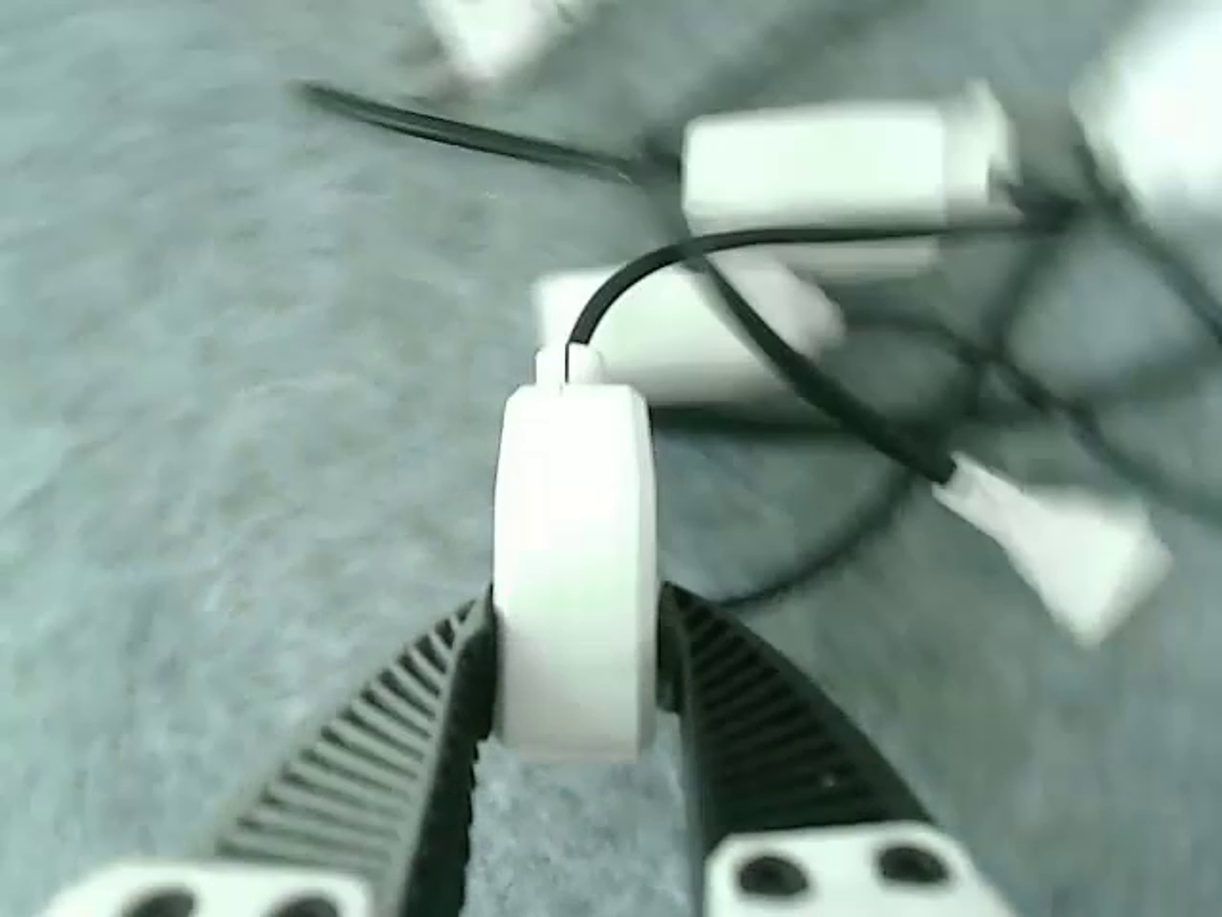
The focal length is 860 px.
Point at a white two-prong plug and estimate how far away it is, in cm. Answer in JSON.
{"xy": [575, 554], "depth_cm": 11.8}
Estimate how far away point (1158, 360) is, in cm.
18.4
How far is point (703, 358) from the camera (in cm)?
17.1
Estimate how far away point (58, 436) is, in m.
0.208
